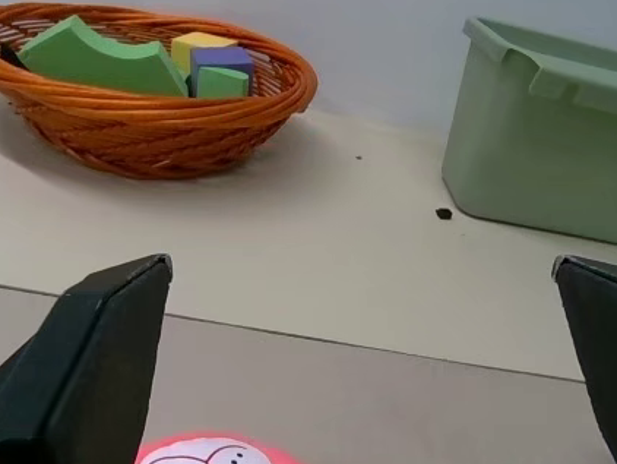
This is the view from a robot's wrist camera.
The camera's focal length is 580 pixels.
is the spot at pixel (127, 90) behind the spot at pixel (462, 445) depth-wise
(Y/N) Y
Quick one: depth of the spot at pixel (174, 423)? (Unit: centimetres) 24.8cm
Range to the spot at pixel (227, 160)? (Unit: centimetres) 45.2cm
What distance separates the spot at pixel (192, 75) from the spot at pixel (127, 90)? (Unit: centimetres) 6.9cm
What's the depth to the spot at pixel (291, 400)? (Unit: centimetres) 27.4cm
At what distance from the camera does the spot at pixel (157, 81) appear? (Unit: centimetres) 44.8cm
At what distance from the camera does the spot at pixel (192, 75) appear? (Unit: centimetres) 49.2cm
